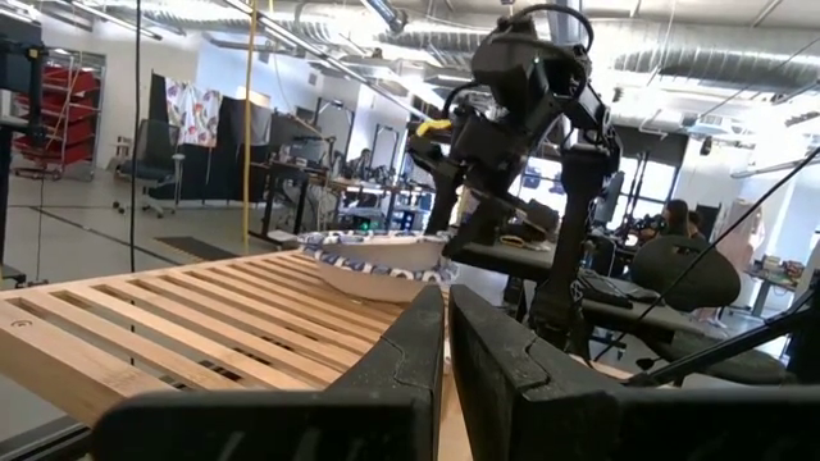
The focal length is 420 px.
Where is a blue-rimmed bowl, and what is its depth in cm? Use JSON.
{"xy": [377, 264], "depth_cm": 41.5}
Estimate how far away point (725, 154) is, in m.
4.306
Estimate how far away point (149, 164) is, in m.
3.883
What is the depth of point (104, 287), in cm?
32.3
